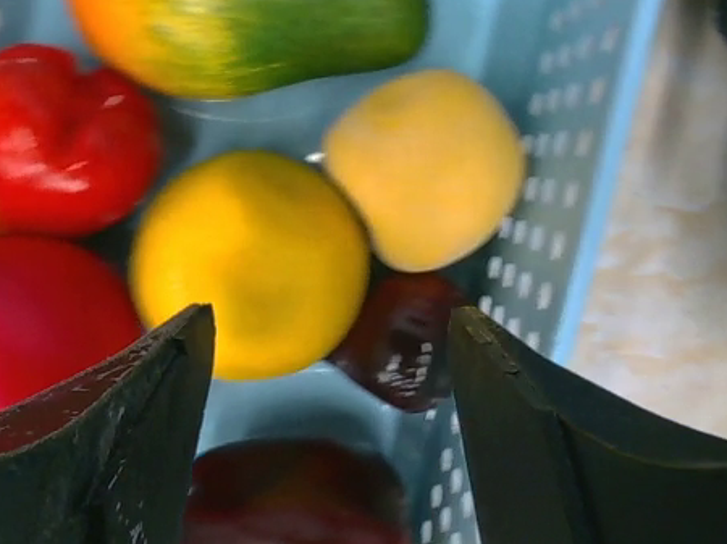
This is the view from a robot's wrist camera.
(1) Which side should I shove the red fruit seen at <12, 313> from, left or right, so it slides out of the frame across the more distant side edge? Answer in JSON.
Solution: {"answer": "left"}
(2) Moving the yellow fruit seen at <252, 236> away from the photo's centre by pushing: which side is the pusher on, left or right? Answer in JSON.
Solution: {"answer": "right"}
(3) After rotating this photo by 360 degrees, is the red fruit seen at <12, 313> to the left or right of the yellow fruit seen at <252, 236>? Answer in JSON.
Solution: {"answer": "left"}
